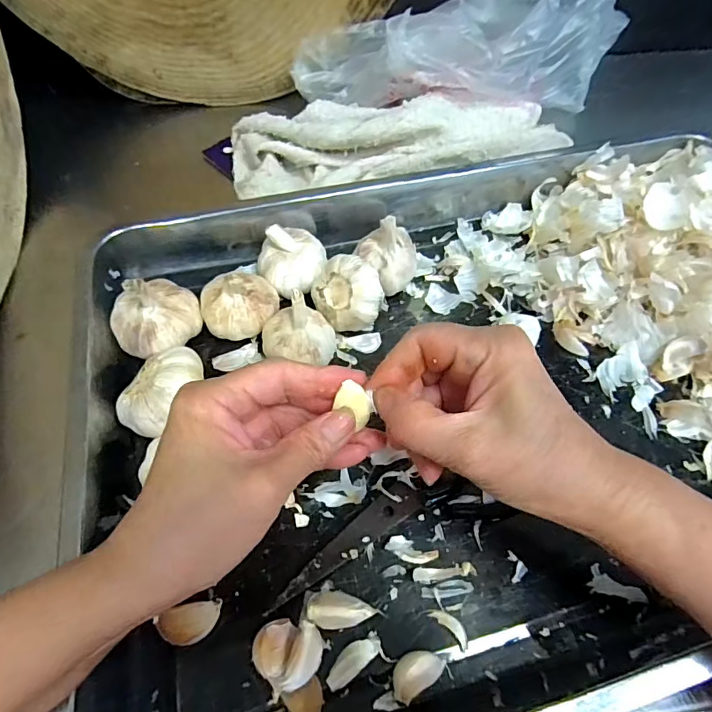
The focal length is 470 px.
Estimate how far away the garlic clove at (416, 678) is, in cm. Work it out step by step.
Opposite edges: (394, 698), (438, 655)
Physical span ~ 3.4 cm
Span in pixels = sqrt((438 - 394)**2 + (698 - 655)**2) = 62 px
Distance = focal length * physical span / span in pixels = 470 * 3.4 / 62 = 25.8 cm
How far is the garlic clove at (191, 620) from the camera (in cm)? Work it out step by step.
Opposite edges: (153, 623), (221, 604)
Physical span ~ 4.0 cm
Span in pixels = sqrt((221 - 153)**2 + (623 - 604)**2) = 71 px
Distance = focal length * physical span / span in pixels = 470 * 4.0 / 71 = 26.5 cm
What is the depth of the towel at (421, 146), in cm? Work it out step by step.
Opposite edges: (232, 157), (540, 110)
Physical span ~ 31.1 cm
Span in pixels = sqrt((540 - 232)**2 + (157 - 110)**2) = 312 px
Distance = focal length * physical span / span in pixels = 470 * 31.1 / 312 = 46.8 cm
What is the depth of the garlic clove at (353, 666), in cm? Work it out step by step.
Opposite edges: (327, 685), (377, 636)
Physical span ~ 3.9 cm
Span in pixels = sqrt((377 - 327)**2 + (685 - 636)**2) = 70 px
Distance = focal length * physical span / span in pixels = 470 * 3.9 / 70 = 26.2 cm
